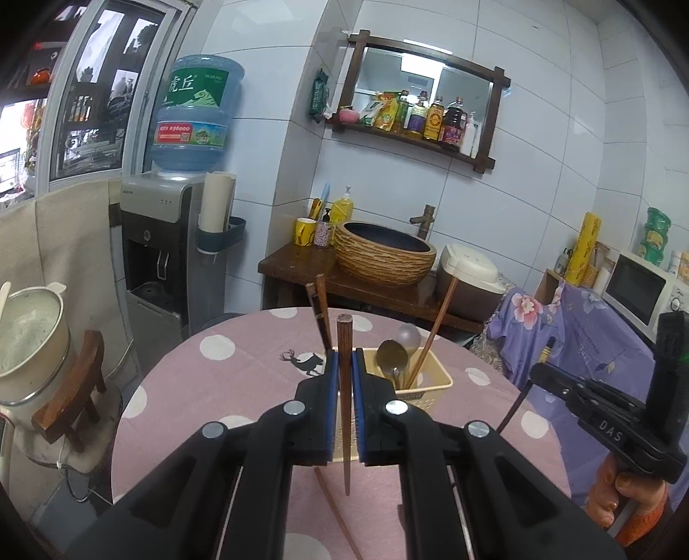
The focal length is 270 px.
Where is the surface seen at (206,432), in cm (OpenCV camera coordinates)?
(-4.0, 4.1, 6.0)

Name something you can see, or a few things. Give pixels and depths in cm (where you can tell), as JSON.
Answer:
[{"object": "pink dotted tablecloth", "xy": [241, 371], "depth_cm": 41.8}, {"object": "brown wooden chopstick", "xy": [343, 388]}]

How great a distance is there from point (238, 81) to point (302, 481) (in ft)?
3.345

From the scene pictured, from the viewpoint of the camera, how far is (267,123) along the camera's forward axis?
72.9 centimetres

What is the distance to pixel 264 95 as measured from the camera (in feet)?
2.255

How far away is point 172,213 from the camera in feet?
1.936

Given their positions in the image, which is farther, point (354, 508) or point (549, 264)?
point (549, 264)

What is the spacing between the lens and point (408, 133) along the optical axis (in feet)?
3.107

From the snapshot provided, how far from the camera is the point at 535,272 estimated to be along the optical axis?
1.144m

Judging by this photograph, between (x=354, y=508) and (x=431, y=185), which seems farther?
(x=431, y=185)

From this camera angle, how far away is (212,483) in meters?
0.045

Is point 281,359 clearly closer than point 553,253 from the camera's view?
Yes

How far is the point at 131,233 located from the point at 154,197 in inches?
7.49

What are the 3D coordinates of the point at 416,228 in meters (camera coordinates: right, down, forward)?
(0.330, -0.287, 1.185)

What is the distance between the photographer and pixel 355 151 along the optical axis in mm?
1091

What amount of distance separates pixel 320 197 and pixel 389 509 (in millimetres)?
1206

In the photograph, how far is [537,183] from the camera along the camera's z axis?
0.973 m

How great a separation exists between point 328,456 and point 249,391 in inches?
14.66
